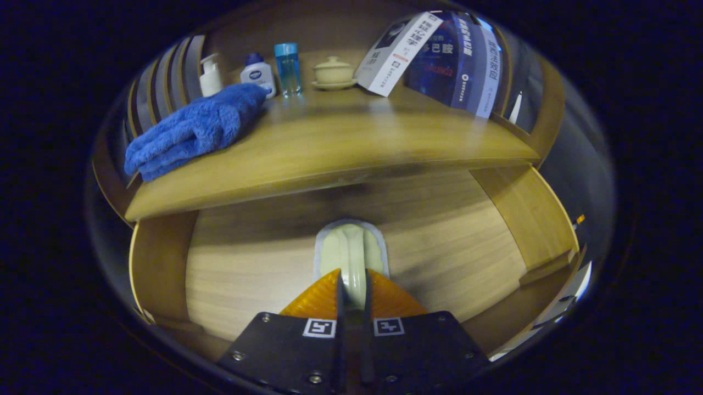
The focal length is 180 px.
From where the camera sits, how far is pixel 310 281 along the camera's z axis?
159 mm

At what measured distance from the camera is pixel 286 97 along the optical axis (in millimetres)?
248

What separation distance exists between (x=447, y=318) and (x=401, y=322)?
23mm

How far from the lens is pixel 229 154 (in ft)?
0.405

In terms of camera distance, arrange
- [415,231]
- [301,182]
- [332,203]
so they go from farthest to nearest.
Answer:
[332,203] → [415,231] → [301,182]

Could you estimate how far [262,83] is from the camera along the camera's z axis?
0.220 metres

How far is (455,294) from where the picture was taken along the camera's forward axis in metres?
0.146

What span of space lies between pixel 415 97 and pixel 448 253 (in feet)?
0.869

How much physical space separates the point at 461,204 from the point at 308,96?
0.989 feet

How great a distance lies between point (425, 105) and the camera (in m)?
0.201

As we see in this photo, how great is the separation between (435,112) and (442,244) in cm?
18.5

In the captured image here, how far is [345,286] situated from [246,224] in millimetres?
157

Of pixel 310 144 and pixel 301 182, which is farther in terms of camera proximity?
pixel 310 144

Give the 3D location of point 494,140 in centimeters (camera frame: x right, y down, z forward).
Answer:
(15.6, -8.4, 14.5)

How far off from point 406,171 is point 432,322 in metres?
0.101

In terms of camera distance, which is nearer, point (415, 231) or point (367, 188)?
point (415, 231)

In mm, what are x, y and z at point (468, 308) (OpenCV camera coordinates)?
(121, 128, 132)

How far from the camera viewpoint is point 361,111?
0.560ft

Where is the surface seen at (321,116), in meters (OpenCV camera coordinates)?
(-0.036, -0.105, 0.163)

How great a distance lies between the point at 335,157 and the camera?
11.2 cm

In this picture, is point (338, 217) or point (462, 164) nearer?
point (462, 164)

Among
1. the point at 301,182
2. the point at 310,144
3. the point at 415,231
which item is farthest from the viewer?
the point at 415,231

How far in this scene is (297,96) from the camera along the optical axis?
0.796ft
